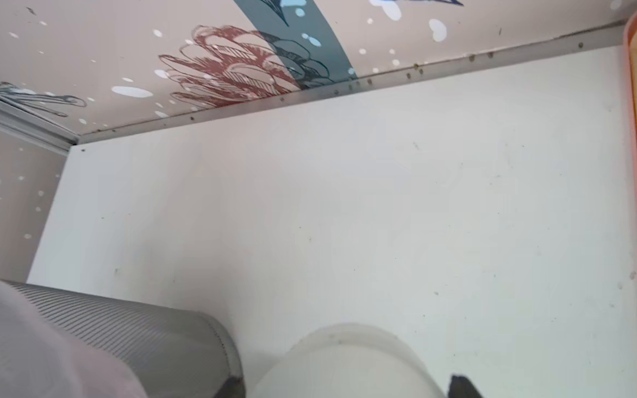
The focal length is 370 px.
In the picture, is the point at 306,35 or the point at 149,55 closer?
the point at 306,35

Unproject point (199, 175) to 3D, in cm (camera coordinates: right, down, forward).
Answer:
(-16.9, -3.2, 53.8)

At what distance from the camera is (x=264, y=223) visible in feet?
1.496

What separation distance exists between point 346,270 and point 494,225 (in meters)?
0.151

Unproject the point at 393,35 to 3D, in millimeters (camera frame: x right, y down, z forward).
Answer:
(86, -175, 407)

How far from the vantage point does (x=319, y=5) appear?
0.390 metres

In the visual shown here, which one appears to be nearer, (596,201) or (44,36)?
(596,201)

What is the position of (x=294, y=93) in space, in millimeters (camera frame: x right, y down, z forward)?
(-32, -141, 522)

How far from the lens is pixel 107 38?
49.1cm

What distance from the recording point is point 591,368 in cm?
26.5

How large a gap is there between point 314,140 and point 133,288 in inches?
12.73

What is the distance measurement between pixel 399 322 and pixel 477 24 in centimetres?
29.7

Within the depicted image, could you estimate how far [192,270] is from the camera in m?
0.491

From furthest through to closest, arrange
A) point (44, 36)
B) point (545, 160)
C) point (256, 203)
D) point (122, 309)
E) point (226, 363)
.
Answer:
point (44, 36), point (256, 203), point (226, 363), point (122, 309), point (545, 160)

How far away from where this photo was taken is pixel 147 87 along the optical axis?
585 millimetres

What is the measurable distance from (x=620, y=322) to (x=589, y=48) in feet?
0.787

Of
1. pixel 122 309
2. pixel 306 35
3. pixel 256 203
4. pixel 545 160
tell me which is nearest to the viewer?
pixel 545 160

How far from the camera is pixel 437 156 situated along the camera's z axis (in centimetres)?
37.1

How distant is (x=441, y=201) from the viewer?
35.5 cm

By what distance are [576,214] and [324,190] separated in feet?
0.814

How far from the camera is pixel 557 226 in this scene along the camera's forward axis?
300mm

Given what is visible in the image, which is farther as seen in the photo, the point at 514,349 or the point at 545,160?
the point at 545,160

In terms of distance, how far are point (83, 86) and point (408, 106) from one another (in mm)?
521
